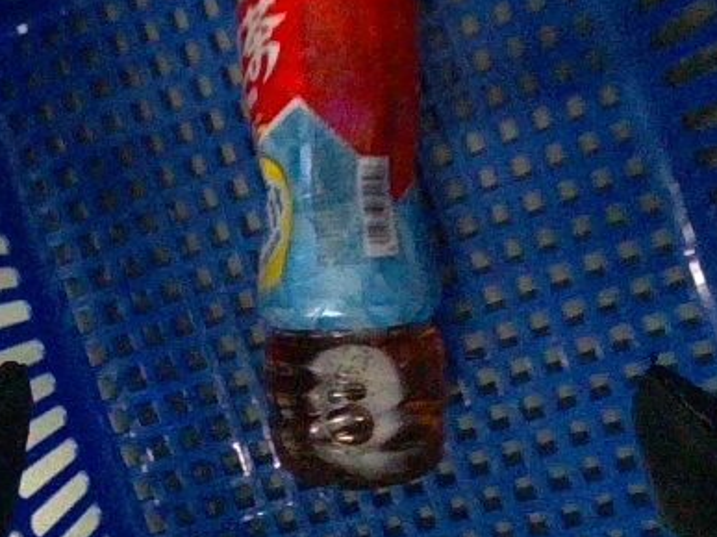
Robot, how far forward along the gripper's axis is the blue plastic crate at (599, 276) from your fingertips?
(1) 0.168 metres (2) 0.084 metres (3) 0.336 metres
(1) 0.168 metres
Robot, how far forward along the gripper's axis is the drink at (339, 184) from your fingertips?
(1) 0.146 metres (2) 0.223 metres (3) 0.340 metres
(1) 0.146 metres
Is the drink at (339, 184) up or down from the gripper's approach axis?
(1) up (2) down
(2) down
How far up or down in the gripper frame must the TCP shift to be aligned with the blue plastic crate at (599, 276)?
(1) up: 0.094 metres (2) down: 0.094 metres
(2) down: 0.094 metres
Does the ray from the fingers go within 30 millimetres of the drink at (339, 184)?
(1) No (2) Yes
(1) No
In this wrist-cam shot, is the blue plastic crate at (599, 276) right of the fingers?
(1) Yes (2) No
(1) Yes
